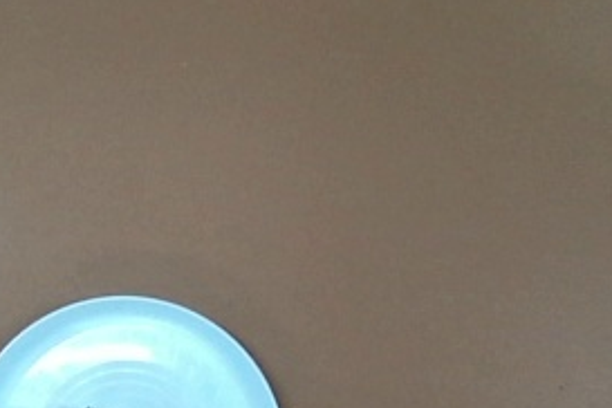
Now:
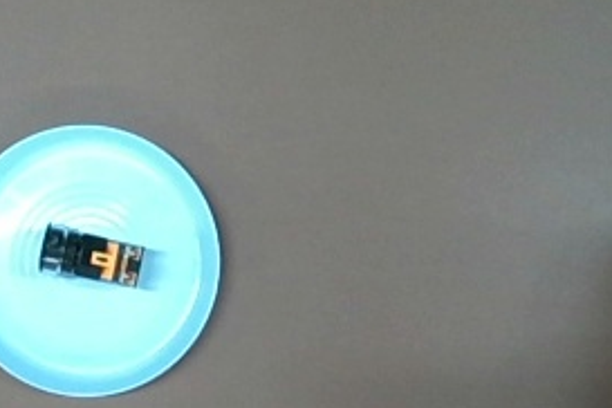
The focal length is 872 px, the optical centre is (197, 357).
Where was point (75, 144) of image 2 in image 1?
[128, 318]
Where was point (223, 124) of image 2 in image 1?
[304, 314]
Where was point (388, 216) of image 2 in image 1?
out of view
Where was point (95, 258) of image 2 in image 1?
out of view
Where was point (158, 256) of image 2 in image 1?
out of view
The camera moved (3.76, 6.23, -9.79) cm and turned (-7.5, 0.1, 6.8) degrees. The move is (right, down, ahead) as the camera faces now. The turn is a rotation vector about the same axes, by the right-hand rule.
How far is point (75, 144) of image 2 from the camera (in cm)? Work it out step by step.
Match in image 1: (128, 318)
Lens distortion: small
Corrected for the turn = (128, 318) rotated by (7.5, -0.1, -6.8) degrees = (114, 211)
Disparity in y = 211 − 144 = 67 px
Pixels from centre = 211 − 357 = -146 px
Depth = (focal length × move down − pixels from centre × move ahead) ÷ disparity = (872 × 6.23 − (-146) × (-9.79)) ÷ 67 = (5432.56 − 1429.34) ÷ 67 = 4003.22 ÷ 67 = 59.7 cm
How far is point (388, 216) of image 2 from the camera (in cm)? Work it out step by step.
Match in image 1: out of view, so can't triangulate
Depth ≈ 60.8 cm
